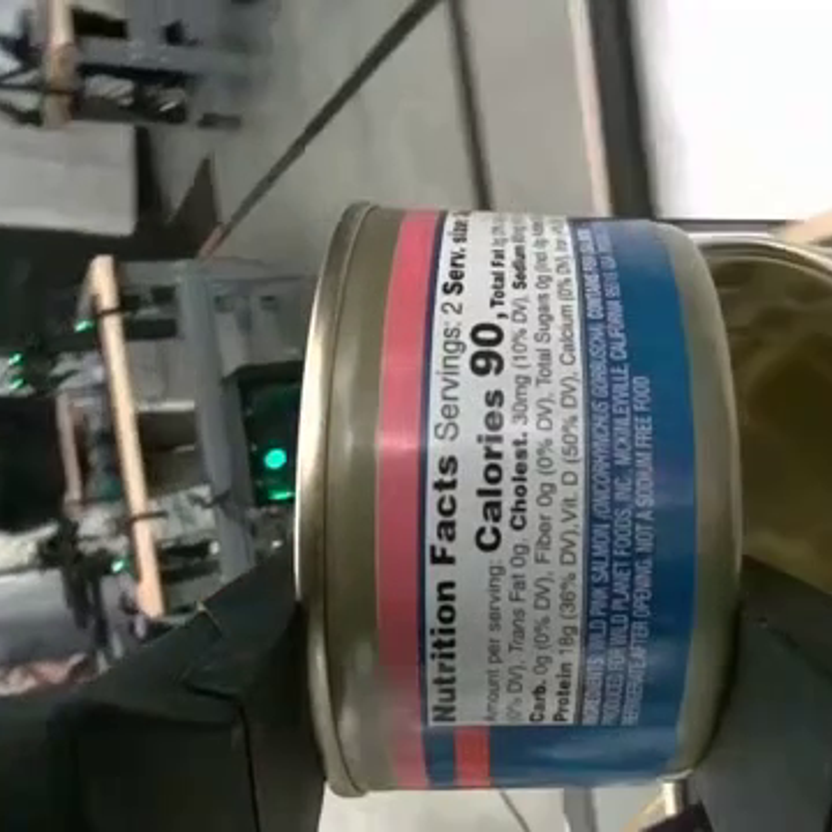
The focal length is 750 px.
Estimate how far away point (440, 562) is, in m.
0.072
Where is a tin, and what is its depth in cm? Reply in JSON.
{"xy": [516, 541], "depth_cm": 7.2}
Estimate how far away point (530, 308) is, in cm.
7.9
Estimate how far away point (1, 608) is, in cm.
358.1
